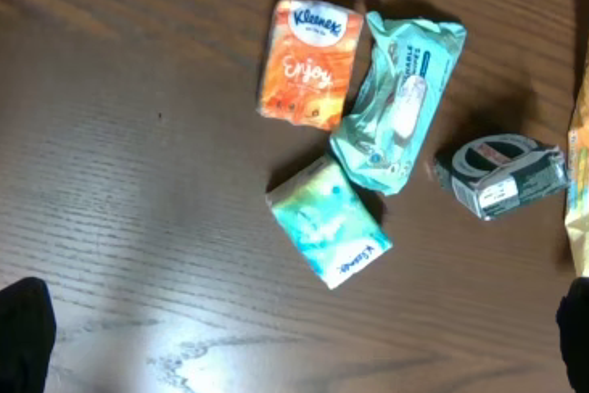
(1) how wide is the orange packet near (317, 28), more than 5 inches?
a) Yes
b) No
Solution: b
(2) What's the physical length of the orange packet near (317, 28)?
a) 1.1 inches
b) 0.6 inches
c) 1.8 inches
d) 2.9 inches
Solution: d
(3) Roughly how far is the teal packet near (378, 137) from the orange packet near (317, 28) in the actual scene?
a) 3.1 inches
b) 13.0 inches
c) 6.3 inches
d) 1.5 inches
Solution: a
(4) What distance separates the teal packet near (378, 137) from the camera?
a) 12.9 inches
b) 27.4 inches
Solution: a
